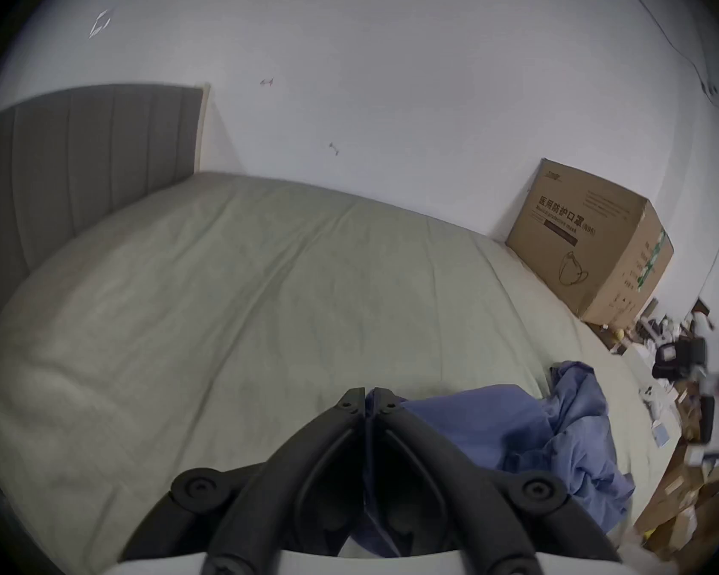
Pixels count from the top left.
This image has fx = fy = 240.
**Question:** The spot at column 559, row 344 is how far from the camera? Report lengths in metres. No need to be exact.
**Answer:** 0.43

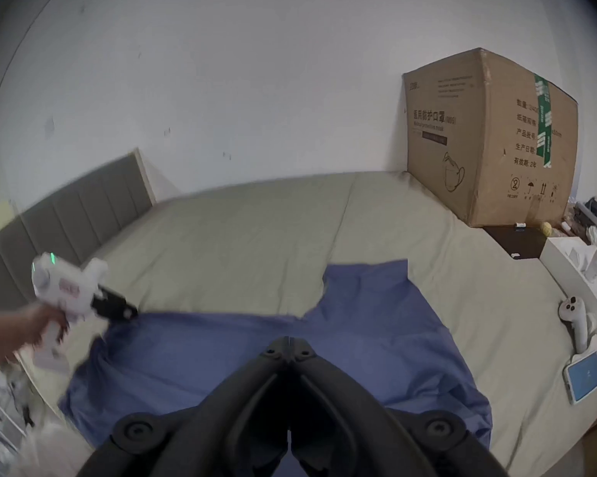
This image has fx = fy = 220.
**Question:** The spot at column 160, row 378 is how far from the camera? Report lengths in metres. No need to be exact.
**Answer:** 0.25

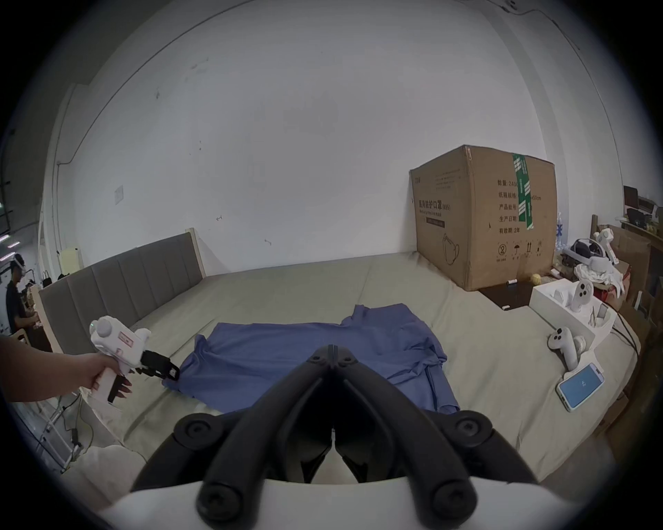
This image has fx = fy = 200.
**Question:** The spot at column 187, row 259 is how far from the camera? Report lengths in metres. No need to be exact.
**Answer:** 1.12

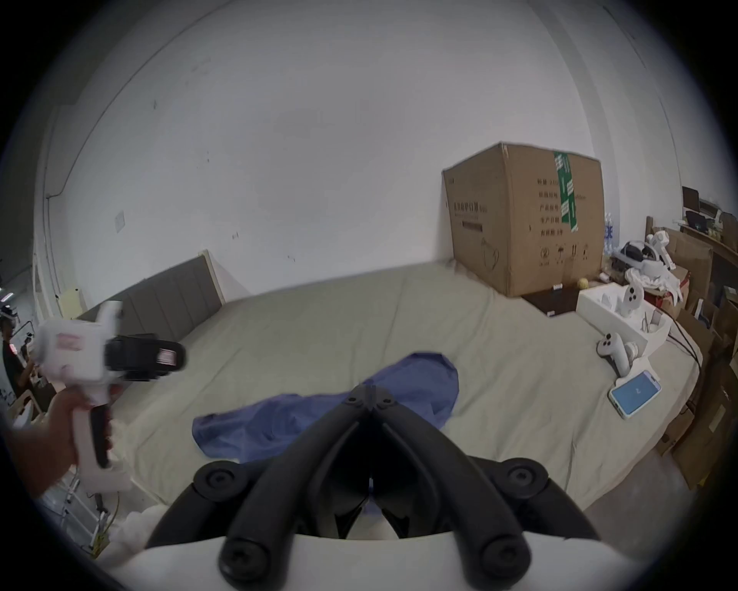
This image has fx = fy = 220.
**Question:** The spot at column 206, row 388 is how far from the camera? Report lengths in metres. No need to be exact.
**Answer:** 0.47

